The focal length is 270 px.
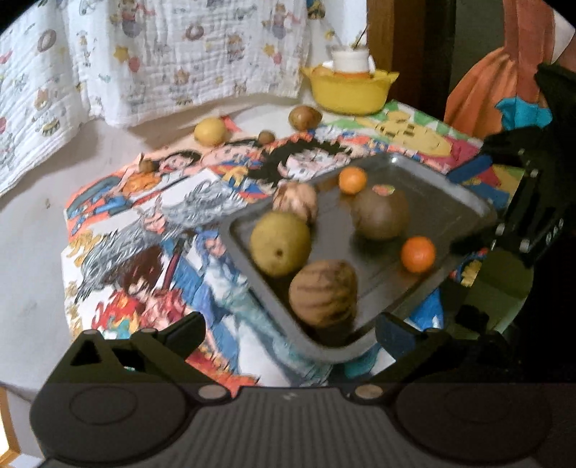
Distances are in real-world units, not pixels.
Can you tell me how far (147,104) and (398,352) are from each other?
44.9cm

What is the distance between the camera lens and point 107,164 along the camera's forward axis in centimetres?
38.9

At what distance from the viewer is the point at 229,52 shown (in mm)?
396

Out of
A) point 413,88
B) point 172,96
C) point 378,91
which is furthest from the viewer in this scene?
point 413,88

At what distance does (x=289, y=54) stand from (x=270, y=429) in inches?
24.42

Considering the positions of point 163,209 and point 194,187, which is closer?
point 163,209

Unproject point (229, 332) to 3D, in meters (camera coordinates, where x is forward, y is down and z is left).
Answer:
(0.211, 0.070, 0.051)

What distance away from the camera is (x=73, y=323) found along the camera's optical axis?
0.622 ft

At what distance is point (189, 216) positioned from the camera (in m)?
0.31

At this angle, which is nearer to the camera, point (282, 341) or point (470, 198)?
point (282, 341)

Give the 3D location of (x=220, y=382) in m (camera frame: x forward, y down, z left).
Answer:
(0.181, 0.101, 0.053)

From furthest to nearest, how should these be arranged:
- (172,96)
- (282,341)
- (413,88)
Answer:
(413,88), (172,96), (282,341)

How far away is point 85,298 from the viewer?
0.695ft

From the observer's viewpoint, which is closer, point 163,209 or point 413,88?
point 163,209

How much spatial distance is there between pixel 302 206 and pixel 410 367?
213mm

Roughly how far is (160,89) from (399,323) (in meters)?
0.46

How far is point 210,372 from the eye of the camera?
0.19m

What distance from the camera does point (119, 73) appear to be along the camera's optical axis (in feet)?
0.86

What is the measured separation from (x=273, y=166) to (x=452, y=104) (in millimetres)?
667

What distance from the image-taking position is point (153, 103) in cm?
34.3

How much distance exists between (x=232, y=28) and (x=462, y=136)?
53.3 cm

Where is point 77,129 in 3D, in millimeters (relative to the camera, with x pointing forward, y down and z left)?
(295, -194, 346)

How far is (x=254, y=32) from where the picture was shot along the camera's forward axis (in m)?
0.39
